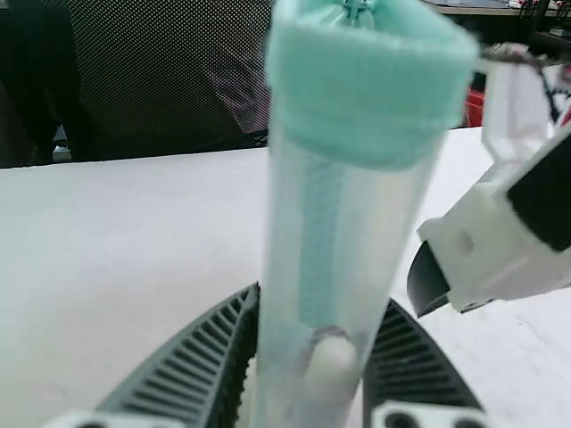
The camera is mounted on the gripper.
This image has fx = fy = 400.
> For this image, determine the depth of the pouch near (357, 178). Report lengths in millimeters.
About 72 millimeters.
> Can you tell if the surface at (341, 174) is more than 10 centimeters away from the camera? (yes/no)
No.
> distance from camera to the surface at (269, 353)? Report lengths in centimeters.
Approximately 10 centimeters.
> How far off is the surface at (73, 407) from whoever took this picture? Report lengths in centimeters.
It's roughly 23 centimeters from the lens.
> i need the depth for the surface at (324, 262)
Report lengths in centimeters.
8 centimeters from the camera.
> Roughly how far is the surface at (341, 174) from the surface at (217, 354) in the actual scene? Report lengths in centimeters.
About 5 centimeters.
